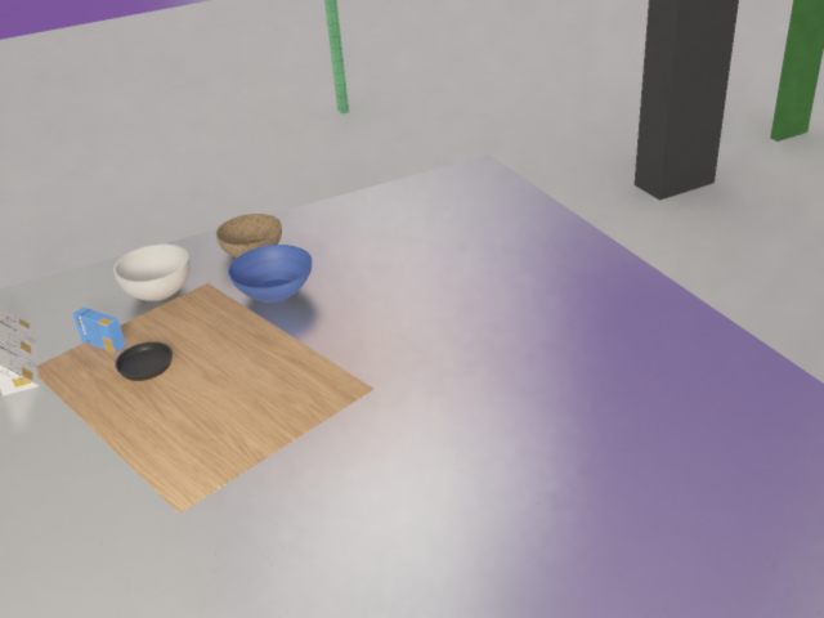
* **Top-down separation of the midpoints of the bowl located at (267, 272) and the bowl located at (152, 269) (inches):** 6in
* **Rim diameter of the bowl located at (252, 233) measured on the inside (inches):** 3in
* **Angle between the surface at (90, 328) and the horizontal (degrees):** 90 degrees
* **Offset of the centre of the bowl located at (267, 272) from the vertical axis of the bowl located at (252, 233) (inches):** 4in
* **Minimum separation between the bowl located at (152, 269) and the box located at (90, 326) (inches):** 2in
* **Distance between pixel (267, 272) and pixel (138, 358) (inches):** 8in
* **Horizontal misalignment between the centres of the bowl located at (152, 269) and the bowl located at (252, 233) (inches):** 5in
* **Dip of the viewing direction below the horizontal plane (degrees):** 34 degrees
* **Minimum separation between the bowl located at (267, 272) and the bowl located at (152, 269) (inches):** 2in
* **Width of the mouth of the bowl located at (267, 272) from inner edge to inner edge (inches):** 4in
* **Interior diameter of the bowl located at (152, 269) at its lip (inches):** 3in
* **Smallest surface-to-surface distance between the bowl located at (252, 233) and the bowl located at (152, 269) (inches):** 2in
